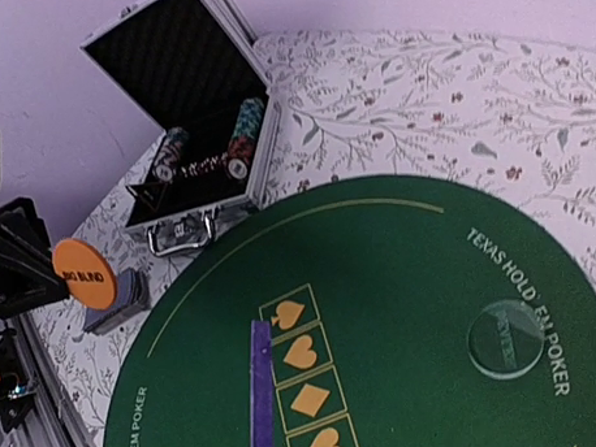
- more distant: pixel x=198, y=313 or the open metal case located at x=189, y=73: the open metal case located at x=189, y=73
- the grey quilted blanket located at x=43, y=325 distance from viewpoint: not visible
